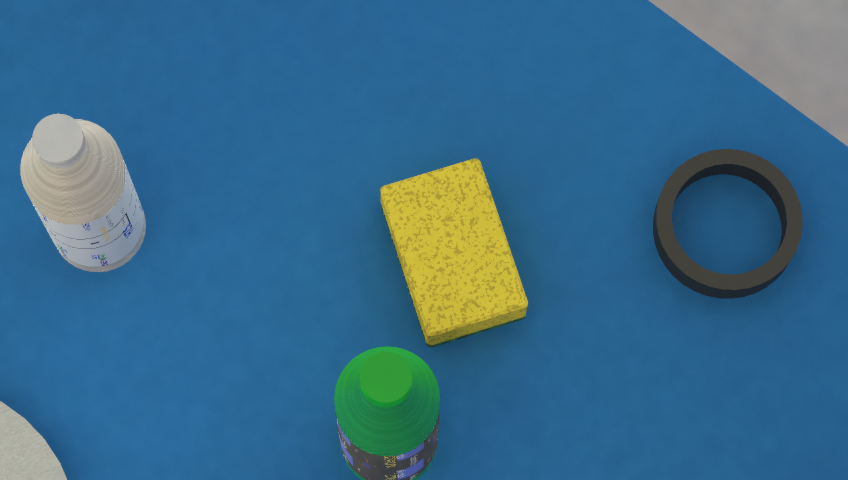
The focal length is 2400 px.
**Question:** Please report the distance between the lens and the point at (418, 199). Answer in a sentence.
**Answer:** Relative to the camera, the point at (418, 199) sits at a depth of 1.57 meters.

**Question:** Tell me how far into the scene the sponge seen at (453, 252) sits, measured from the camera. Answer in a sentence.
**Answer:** The distance between the lens and the sponge seen at (453, 252) is 1.56 meters.

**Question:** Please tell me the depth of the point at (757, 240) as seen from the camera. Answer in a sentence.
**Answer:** The camera is separated from the point at (757, 240) by 1.60 meters.

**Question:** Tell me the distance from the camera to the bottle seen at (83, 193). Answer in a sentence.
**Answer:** The distance from the camera to the bottle seen at (83, 193) is 1.45 meters.

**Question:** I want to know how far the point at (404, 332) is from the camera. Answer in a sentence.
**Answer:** From the lens, the point at (404, 332) is about 1.59 meters away.

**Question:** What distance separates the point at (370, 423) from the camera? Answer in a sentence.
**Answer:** The point at (370, 423) lies at roughly 1.41 meters from the camera.

